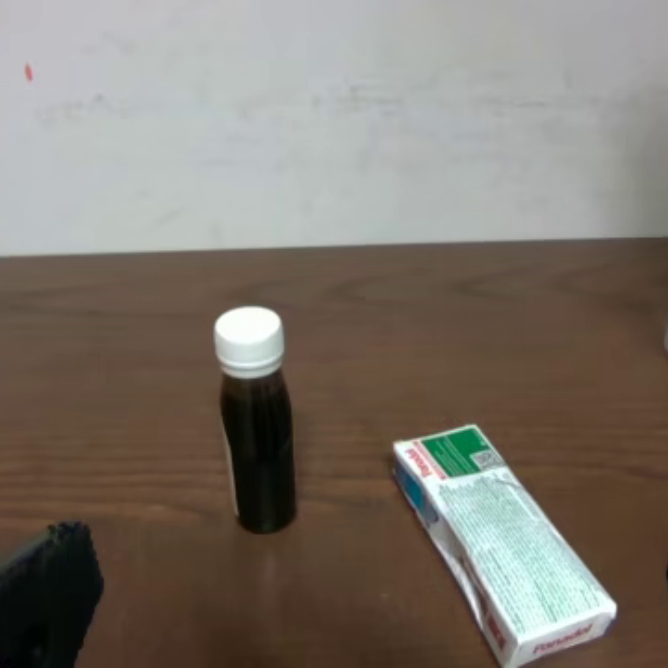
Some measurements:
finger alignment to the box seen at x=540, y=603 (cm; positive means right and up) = +7.0, -13.2
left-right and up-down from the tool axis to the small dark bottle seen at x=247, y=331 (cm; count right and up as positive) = -5.2, -4.0
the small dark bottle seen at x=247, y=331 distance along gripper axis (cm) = 16.1
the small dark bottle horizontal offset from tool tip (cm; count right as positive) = -5.2
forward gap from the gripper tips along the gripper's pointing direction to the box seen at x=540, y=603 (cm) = 9.9
